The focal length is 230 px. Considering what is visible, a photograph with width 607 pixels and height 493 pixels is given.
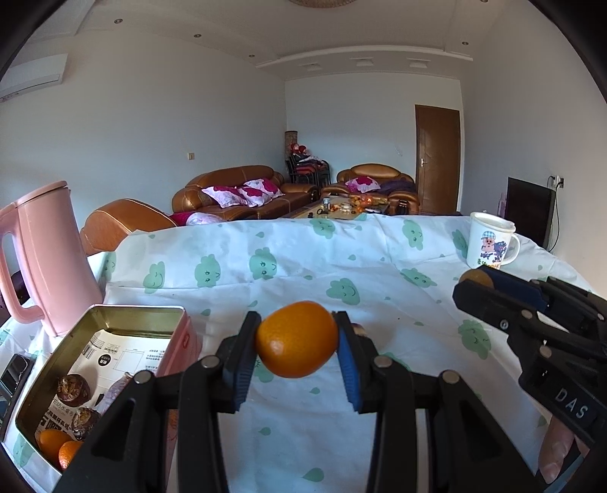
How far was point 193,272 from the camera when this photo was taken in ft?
1.143

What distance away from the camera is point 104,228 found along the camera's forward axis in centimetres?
99.6

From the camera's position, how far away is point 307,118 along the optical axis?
402.5 centimetres

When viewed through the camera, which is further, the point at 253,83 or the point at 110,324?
the point at 253,83

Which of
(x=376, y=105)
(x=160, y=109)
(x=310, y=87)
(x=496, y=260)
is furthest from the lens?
(x=310, y=87)

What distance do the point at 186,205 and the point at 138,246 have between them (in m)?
2.195

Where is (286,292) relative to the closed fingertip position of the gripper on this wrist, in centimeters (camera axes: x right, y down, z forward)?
(-1.4, 1.0, 18.0)

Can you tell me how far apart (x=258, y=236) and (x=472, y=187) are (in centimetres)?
420.9

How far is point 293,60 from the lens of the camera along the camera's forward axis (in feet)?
9.594

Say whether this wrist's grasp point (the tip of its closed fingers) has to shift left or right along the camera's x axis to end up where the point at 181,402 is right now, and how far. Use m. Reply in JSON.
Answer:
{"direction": "left", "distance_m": 0.035}

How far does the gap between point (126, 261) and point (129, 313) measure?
0.607 ft

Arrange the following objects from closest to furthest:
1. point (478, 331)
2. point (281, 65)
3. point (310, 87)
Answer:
1. point (478, 331)
2. point (281, 65)
3. point (310, 87)

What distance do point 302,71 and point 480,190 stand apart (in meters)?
3.861

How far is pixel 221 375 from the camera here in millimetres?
73

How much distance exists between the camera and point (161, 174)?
2.184 m

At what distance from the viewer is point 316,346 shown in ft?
0.303

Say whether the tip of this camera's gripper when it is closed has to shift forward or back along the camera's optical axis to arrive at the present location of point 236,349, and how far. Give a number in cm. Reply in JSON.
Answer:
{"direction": "back", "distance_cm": 4.7}

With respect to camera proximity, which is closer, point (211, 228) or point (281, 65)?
point (211, 228)

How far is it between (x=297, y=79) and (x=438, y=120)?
2.926 metres

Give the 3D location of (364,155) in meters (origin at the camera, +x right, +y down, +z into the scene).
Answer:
(1.254, -1.945, 3.915)

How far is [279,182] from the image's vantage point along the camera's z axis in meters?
3.661

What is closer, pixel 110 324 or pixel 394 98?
pixel 110 324

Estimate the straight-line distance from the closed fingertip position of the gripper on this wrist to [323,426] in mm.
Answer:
92

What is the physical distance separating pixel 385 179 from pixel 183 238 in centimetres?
381.3

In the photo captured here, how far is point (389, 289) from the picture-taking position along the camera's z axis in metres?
0.305

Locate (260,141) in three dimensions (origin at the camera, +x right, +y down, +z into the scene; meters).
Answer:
(-0.632, -2.058, 3.638)

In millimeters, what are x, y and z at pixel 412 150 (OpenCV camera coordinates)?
(2126, -2002, 3535)
